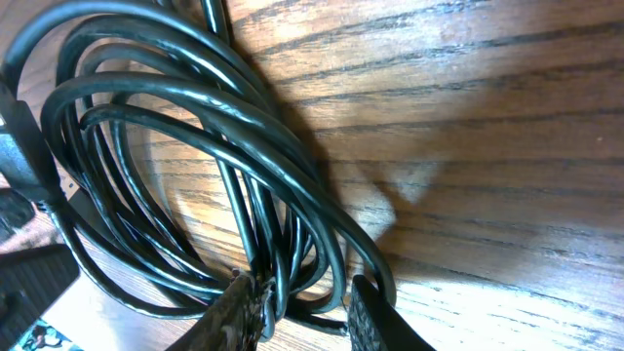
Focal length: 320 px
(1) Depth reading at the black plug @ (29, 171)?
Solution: 10.1 cm
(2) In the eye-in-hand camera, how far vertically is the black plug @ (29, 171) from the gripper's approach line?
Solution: 3.0 cm up
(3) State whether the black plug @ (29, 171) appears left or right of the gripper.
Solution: Left
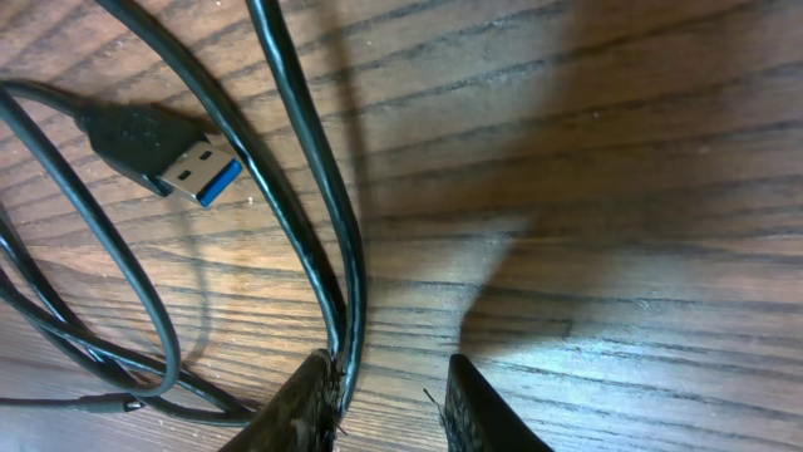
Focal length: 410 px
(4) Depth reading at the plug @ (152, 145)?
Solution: 9.2 cm
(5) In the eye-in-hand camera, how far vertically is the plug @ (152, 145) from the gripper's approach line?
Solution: 4.9 cm up
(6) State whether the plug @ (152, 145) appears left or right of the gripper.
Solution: Left
